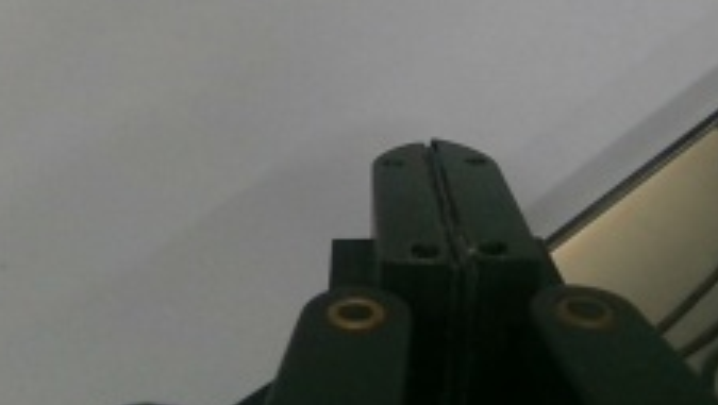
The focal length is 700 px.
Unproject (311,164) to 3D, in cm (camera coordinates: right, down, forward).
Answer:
(-0.9, -0.7, 12.5)

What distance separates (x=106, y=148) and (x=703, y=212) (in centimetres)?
10.1

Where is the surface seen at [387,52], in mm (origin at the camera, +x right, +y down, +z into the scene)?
(5, -29, 131)

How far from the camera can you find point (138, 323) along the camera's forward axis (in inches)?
4.63

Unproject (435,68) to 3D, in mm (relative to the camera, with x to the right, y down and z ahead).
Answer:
(14, -25, 130)

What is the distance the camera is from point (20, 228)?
0.406 feet

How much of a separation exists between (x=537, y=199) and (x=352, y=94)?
0.039 m

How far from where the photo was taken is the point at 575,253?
0.103 m

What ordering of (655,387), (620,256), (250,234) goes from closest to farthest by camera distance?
(655,387), (620,256), (250,234)

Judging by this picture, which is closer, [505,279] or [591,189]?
[505,279]

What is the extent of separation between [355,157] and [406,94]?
1.6 cm

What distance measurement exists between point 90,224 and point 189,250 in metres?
0.019

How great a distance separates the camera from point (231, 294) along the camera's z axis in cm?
11.8

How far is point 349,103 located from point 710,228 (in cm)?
6.4

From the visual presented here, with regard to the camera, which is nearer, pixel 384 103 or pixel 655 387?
pixel 655 387

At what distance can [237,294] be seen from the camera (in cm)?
11.8

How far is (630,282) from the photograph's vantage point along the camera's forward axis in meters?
0.100

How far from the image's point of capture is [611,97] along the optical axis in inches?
4.99

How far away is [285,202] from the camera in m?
0.123

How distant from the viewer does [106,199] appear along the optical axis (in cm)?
12.5

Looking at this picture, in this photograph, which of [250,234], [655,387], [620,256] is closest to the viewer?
[655,387]

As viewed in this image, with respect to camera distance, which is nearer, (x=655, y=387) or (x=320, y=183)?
(x=655, y=387)
